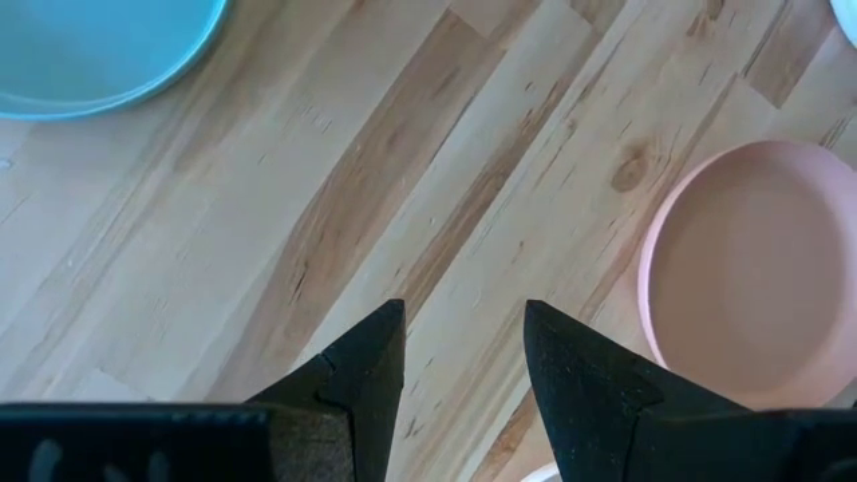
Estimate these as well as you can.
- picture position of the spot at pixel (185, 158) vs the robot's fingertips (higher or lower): higher
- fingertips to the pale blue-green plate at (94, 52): 9.6 in
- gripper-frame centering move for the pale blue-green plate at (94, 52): 7.2 in to the left, 2.9 in up
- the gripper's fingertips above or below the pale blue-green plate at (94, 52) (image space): below
